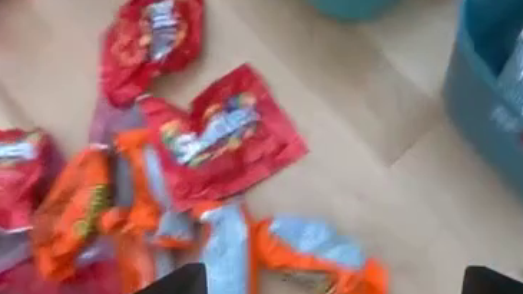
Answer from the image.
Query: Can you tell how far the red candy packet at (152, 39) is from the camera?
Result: 27.2 cm
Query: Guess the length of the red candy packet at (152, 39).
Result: 7.5 cm
